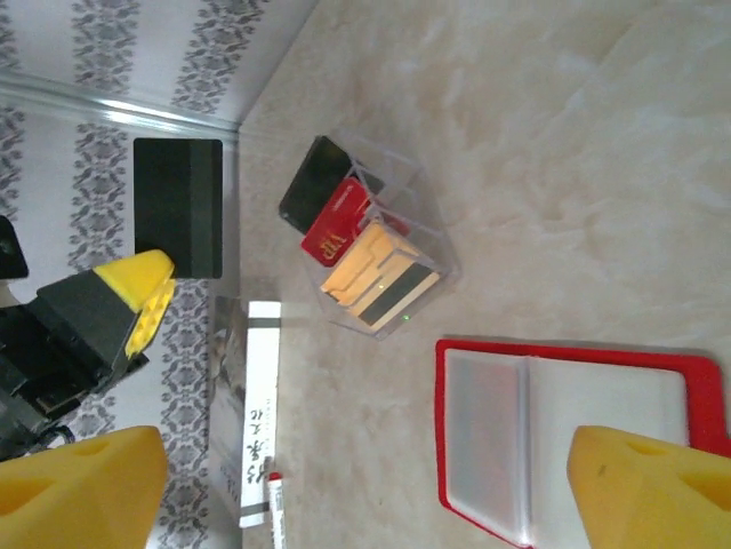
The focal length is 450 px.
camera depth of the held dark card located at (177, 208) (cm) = 27.3
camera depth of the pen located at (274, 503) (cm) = 51.4
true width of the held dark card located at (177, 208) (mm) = 53
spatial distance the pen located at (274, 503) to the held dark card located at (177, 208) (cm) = 38.6
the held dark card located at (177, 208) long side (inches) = 3.3
